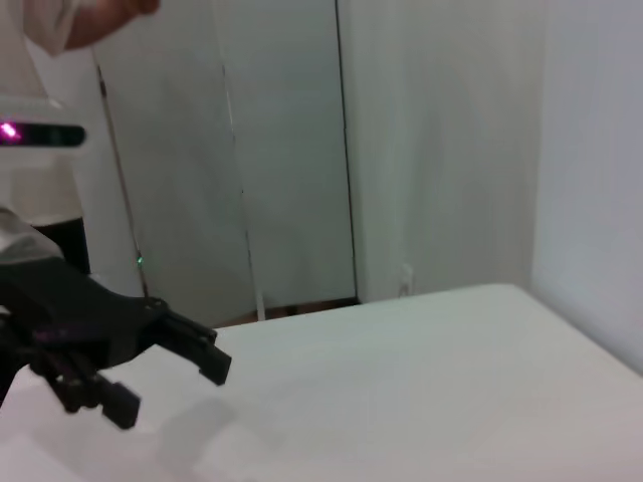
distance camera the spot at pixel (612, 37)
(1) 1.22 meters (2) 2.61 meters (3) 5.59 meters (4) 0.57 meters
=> (4) 0.57 meters
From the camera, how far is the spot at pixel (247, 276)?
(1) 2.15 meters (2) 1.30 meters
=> (1) 2.15 meters
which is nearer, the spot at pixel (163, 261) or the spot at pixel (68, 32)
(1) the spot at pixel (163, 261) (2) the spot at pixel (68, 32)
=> (2) the spot at pixel (68, 32)
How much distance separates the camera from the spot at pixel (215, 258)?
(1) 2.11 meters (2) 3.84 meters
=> (1) 2.11 meters
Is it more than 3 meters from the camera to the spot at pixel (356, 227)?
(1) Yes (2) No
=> (2) No
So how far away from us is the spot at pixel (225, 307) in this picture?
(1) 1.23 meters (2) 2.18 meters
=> (2) 2.18 meters
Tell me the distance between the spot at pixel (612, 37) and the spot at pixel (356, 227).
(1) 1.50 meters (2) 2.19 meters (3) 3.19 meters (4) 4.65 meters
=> (1) 1.50 meters
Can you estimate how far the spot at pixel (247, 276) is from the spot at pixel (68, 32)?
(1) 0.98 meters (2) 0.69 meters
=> (1) 0.98 meters
